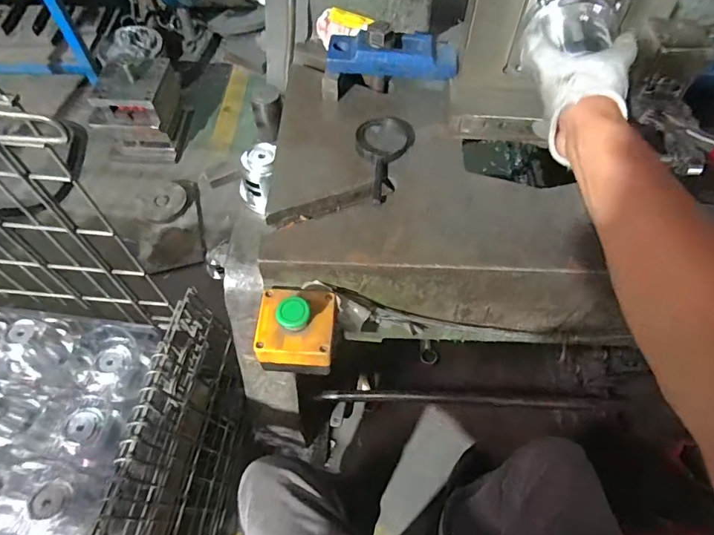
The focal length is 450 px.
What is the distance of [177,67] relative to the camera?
1610mm

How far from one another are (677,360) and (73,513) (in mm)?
768

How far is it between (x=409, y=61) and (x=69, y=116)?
5.360 feet

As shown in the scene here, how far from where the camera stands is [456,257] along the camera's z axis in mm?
462

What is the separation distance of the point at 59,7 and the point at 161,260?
2.775 feet

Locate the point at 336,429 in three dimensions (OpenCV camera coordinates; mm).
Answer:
(-50, 395, 1096)

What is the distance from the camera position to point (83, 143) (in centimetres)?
157.1

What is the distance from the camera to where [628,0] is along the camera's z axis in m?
0.450

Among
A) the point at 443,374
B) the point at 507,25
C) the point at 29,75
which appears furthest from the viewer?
the point at 29,75

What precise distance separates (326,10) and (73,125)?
4.661 feet

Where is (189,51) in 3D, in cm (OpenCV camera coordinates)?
(-62.0, -80.4, 169.4)

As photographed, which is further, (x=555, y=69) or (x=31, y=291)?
(x=31, y=291)

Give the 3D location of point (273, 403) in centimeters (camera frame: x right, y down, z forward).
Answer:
(-15.3, 24.9, 82.5)

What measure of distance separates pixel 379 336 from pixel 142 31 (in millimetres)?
1584

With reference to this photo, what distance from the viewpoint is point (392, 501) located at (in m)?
1.031

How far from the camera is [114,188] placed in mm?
1473

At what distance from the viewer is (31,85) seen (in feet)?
5.327

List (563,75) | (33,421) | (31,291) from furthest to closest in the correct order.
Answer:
1. (31,291)
2. (33,421)
3. (563,75)

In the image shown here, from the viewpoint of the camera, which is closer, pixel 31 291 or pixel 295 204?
pixel 295 204

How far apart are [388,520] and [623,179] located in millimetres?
947

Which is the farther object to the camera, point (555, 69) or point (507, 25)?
point (507, 25)

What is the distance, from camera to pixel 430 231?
18.79 inches

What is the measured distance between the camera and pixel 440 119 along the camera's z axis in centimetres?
57.5
